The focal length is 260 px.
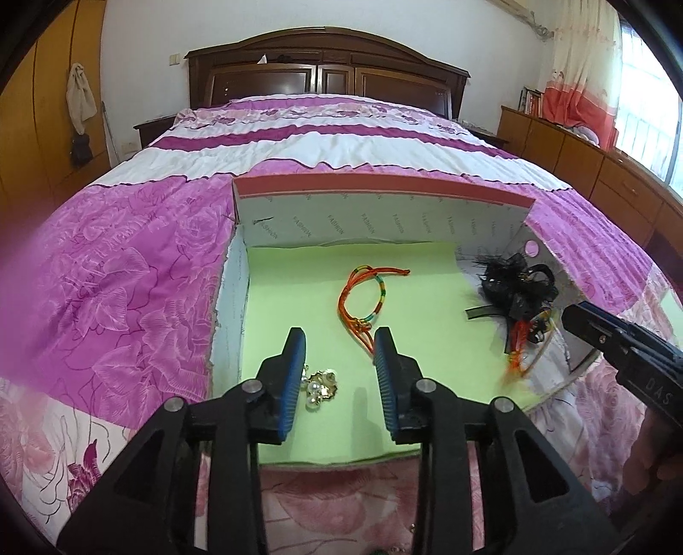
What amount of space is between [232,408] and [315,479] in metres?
0.081

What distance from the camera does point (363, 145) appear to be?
0.576 metres

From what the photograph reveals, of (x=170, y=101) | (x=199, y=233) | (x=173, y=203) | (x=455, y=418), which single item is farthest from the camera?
(x=170, y=101)

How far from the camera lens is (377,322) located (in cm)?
18.8

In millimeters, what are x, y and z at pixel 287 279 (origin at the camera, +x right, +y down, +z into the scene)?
(-40, 6, 210)

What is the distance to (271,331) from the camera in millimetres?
175

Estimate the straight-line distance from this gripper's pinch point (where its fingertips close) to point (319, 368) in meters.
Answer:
0.037

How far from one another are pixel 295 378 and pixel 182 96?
2.128 meters

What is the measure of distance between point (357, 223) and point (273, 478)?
185 mm

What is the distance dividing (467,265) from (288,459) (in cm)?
23.2

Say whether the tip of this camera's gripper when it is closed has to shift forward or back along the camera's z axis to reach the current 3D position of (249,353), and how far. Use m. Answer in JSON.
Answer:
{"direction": "forward", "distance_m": 0.029}

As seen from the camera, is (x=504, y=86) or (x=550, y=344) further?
(x=504, y=86)

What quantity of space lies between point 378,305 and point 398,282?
0.036 meters

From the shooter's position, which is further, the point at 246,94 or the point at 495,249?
the point at 246,94

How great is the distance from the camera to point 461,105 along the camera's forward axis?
166.2 cm

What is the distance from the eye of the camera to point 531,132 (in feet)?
4.675

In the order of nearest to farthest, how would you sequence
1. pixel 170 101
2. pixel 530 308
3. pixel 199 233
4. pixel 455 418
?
pixel 455 418 → pixel 530 308 → pixel 199 233 → pixel 170 101

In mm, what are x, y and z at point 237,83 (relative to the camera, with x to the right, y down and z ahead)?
(-652, -1240, 1301)

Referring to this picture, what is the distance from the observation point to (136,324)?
0.164 metres

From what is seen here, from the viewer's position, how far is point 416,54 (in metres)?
1.339

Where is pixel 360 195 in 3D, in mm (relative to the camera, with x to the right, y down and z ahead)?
(17, -56, 186)

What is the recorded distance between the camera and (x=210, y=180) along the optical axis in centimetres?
37.0

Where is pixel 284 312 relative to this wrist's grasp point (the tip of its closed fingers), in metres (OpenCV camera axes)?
(-0.039, -0.006, 0.058)

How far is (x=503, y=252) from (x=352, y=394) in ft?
0.747

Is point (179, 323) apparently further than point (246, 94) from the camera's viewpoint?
No

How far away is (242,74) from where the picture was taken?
127.4 cm

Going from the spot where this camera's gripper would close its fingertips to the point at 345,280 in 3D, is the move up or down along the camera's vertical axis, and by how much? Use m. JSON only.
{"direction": "up", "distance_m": 0.028}
